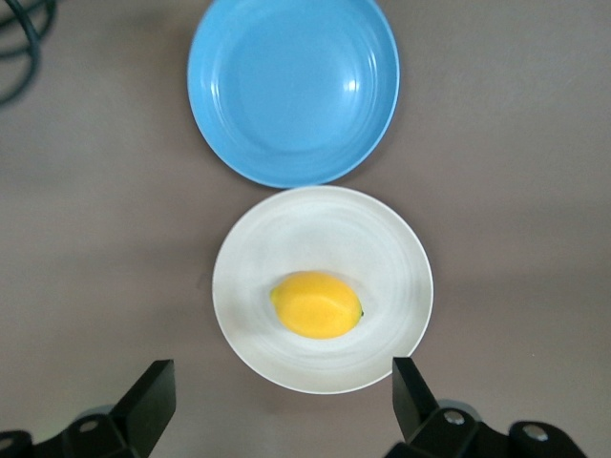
Question: Looking at the lemon @ (317, 305), how wide is it? Don't use digits.
Answer: eight centimetres

